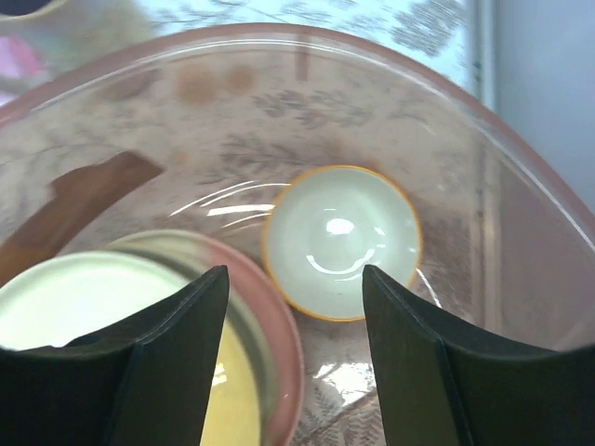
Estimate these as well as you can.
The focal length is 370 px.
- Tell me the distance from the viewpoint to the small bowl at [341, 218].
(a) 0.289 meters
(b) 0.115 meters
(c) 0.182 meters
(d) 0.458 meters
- (a)
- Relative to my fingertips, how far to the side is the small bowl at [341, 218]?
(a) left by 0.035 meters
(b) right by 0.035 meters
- (b)
